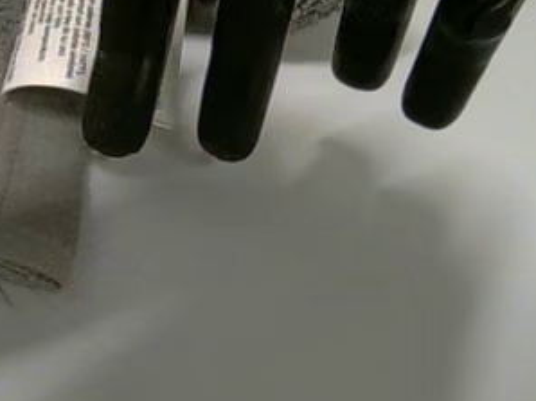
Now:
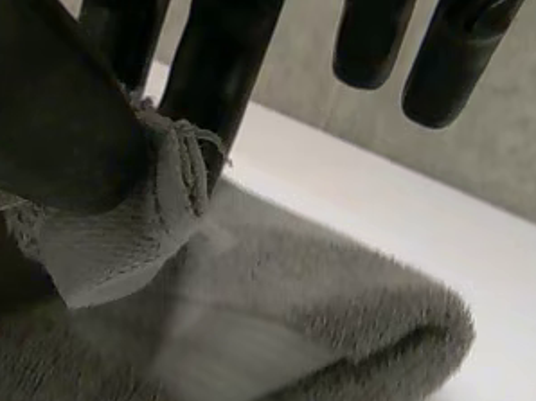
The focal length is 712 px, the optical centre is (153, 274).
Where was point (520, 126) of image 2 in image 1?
out of view
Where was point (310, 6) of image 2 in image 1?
out of view
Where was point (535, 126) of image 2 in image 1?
out of view
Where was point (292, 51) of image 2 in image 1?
out of view
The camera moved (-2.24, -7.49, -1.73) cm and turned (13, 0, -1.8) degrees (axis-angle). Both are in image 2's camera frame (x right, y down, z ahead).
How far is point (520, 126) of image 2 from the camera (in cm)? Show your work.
Same point in image 1: out of view, so can't triangulate
Depth by eye ≈ 55.8 cm
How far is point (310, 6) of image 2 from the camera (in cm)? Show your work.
Same point in image 1: out of view, so can't triangulate
Depth by eye ≈ 64.3 cm
